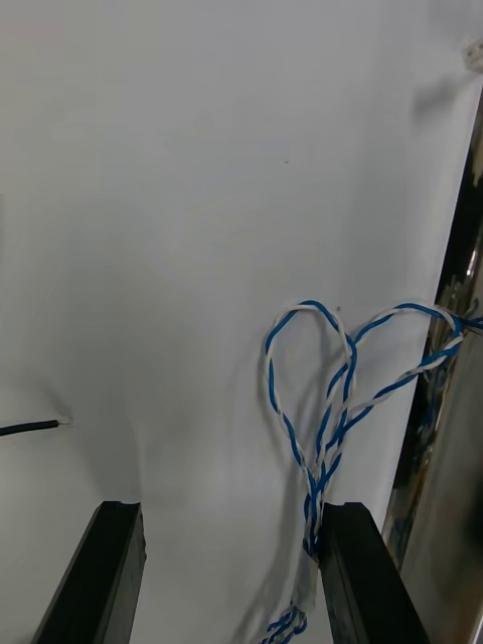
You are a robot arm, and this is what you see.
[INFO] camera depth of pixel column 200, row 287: 4 in
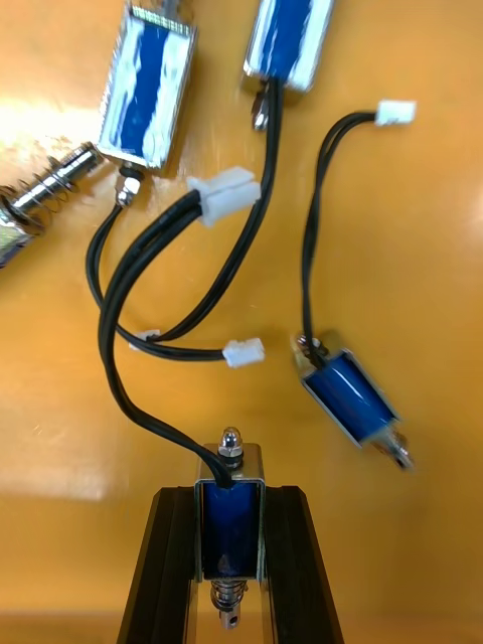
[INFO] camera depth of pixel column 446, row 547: 6 in
